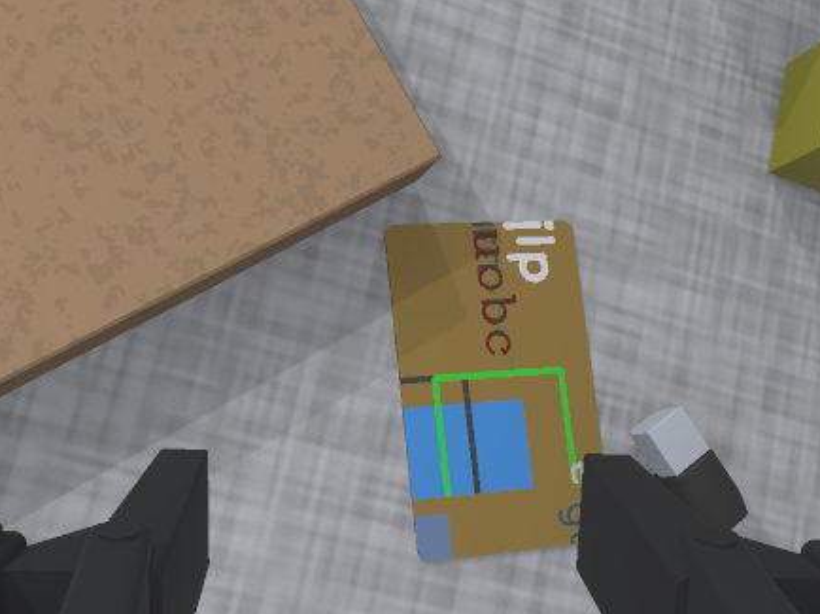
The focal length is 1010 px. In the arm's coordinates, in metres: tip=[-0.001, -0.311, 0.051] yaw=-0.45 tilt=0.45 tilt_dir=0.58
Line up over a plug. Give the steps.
Plug: at (690, 467)
Spot straight below the gripper: (272, 510)
Gap right in the image ≈ 0.104 m
Gap up in the image ≈ 0.012 m
Image right, in the arm's axes = (cos(yaw), sin(yaw)) = (cos(-0.45), sin(-0.45)) = (0.900, -0.435)
Image up, in the arm's axes = (-sin(yaw), cos(yaw)) = (0.435, 0.900)
Move = gap right × image right + gap up × image up = 0.104 × (0.900, -0.435) + 0.012 × (0.435, 0.900) = (0.099, -0.034) m
Target = tip + move = (-0.001, -0.311) + (0.099, -0.034) = (0.098, -0.345) m
Length of the move = √(0.099² + (-0.034)²) = 0.105 m
Lined up to begin with (within 0.02 m)? 0.105 ≥ 0.02, so no
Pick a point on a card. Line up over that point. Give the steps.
Card: at (492, 384)
Spot straight below the gripper: (272, 510)
Gap right in the image ≈ 0.058 m
Gap up in the image ≈ 0.032 m
Image right, in the arm's axes = (cos(yaw), sin(yaw)) = (cos(-0.45), sin(-0.45)) = (0.900, -0.435)
Image up, in the arm's axes = (-sin(yaw), cos(yaw)) = (0.435, 0.900)
Move = gap right × image right + gap up × image up = 0.058 × (0.900, -0.435) + 0.032 × (0.435, 0.900) = (0.066, 0.004) m
Target = tip + move = (-0.001, -0.311) + (0.066, 0.004) = (0.065, -0.307) m
Length of the move = √(0.066² + 0.004²) = 0.066 m
Lined up to begin with (within 0.02 m)? 0.066 ≥ 0.02, so no
